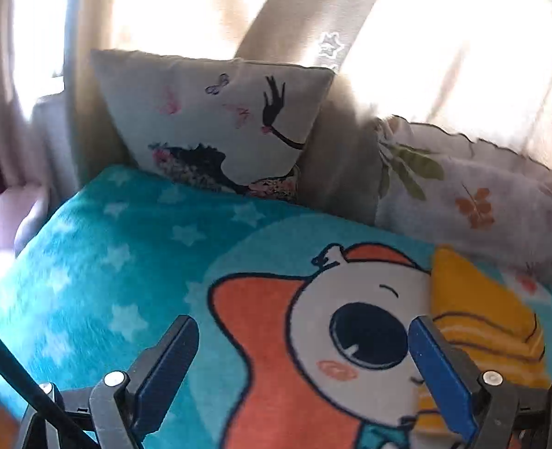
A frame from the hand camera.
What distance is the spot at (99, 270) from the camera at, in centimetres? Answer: 34.7 centimetres
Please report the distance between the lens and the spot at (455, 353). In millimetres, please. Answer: 74 millimetres
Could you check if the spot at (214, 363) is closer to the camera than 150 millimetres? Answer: No
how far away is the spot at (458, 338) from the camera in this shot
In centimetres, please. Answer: 25.9 centimetres
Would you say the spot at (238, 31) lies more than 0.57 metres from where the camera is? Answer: No
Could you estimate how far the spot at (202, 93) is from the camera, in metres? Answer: 0.320 metres
